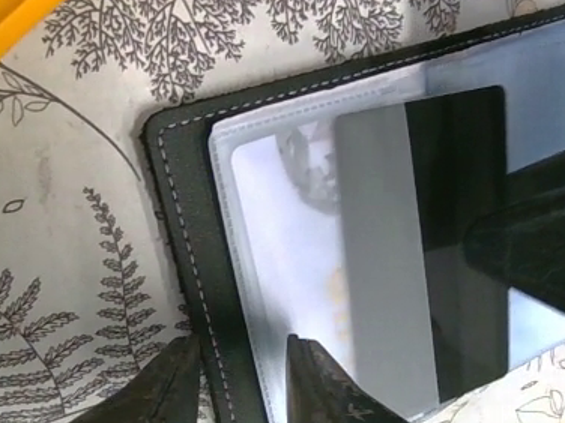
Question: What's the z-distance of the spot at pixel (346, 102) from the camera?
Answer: 6.1 in, roughly.

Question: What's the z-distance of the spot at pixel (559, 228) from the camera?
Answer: 5.6 in, roughly.

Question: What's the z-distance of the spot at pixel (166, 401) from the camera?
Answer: 3.8 in, roughly.

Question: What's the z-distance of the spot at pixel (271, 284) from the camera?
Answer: 5.9 in, roughly.

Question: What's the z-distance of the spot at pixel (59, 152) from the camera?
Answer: 5.1 in, roughly.

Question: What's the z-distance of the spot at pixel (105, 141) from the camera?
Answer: 5.3 in, roughly.

